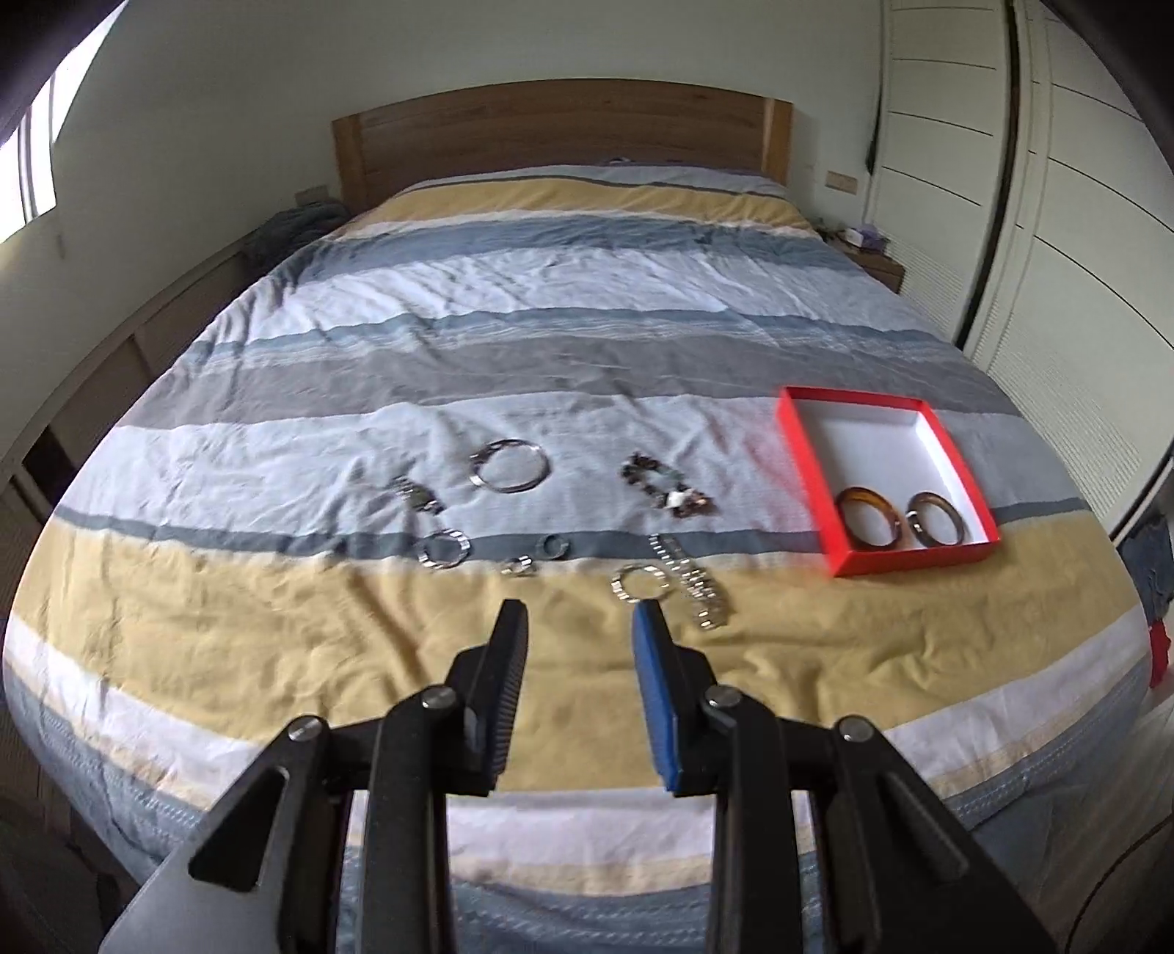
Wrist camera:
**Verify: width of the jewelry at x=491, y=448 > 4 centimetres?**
yes

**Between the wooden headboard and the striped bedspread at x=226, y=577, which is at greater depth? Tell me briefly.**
That's the wooden headboard.

